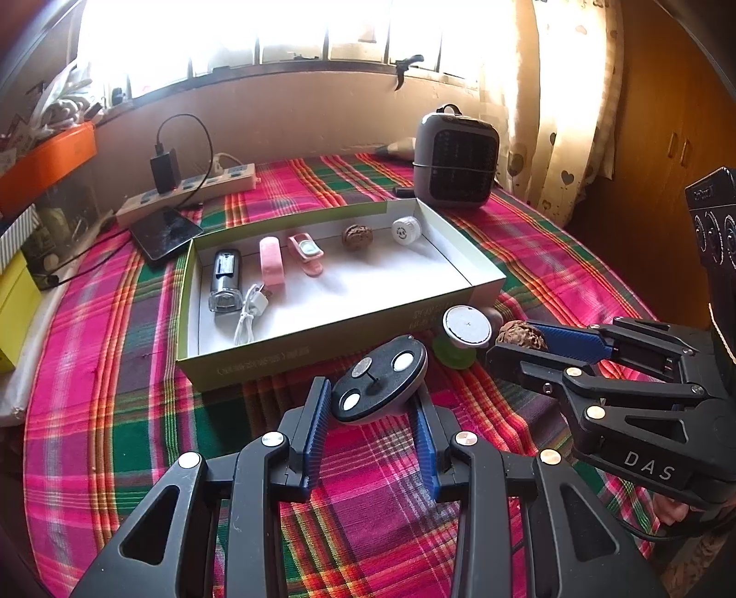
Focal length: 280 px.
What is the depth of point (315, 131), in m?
0.505
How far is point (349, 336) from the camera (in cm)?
17.5
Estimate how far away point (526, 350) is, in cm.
11.5
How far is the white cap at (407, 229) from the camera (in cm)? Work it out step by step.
True span ≈ 3.0 cm
Endpoints: (392, 235), (420, 226)
Span in pixels = √((420 − 392)² + (235 − 226)²) = 29 px
Depth = focal length × true span / span in pixels = 280 × 3.0 / 29 = 29.0 cm
